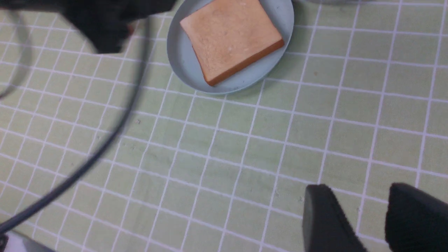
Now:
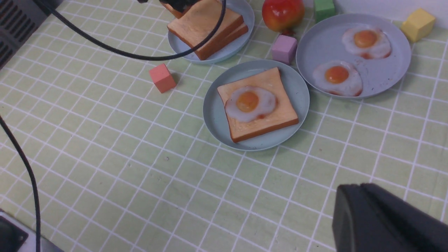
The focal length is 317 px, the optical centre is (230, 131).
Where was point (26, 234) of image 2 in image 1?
[6, 237]
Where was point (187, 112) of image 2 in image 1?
[151, 61]
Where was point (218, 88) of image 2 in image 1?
[181, 22]
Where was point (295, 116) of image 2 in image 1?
[278, 37]
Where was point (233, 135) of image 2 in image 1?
[208, 78]
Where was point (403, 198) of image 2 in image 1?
[427, 113]
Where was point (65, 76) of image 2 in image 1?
[12, 50]
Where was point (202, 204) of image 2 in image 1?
[186, 166]
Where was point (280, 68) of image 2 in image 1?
out of view
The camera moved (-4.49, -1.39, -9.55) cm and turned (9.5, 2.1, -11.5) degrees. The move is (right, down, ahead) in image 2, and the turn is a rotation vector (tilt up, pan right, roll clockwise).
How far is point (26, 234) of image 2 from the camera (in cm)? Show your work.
Match in image 1: (6, 237)
Lens distortion: small
Corrected for the turn = (6, 237) rotated by (-9.5, -2.1, 11.5) degrees = (-50, 249)
Parallax in x = -50 - 26 = -76 px
Pixels from centre = -50 - 230 = -280 px
Depth = (focal length * move right - pixels from centre * move ahead) / parallax = (317 * (-4.49) - (-280) * (-9.55)) / (-76) = (-1423.33 - 2674) / (-76) = -4097.33 / (-76) = 53.9 cm
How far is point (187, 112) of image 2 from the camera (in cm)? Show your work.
Match in image 1: (151, 61)
Lens distortion: small
Corrected for the turn = (151, 61) rotated by (-9.5, -2.1, 11.5) degrees = (151, 99)
Parallax in x = 151 - 187 = -36 px
Pixels from centre = 151 - 230 = -79 px
Depth = (focal length * move right - pixels from centre * move ahead) / parallax = (317 * (-4.49) - (-79) * (-9.55)) / (-36) = (-1423.33 - 754.45) / (-36) = -2177.78 / (-36) = 60.5 cm
